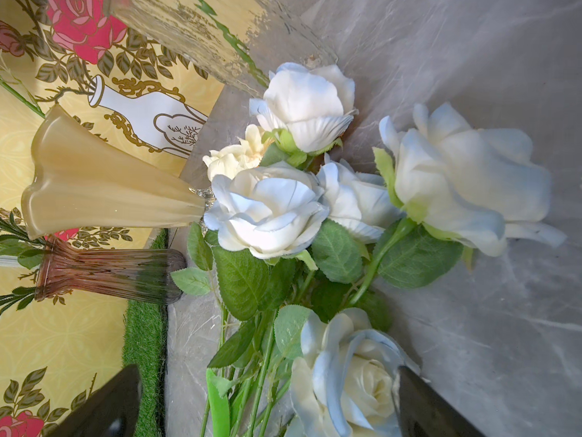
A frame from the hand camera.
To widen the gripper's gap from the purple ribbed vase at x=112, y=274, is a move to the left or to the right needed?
right
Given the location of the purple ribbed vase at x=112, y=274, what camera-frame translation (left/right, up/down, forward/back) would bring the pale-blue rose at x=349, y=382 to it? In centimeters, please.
30.4 left / 1.1 up / 29.2 forward
